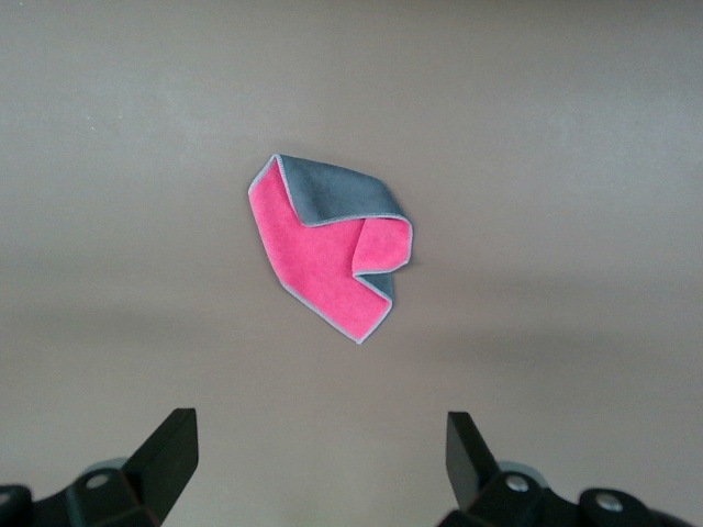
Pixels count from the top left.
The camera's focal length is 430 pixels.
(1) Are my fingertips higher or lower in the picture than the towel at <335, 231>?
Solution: lower
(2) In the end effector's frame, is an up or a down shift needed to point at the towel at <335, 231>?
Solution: up
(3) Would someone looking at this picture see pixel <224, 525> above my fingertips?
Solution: no
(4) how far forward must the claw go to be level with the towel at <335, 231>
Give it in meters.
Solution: 0.402
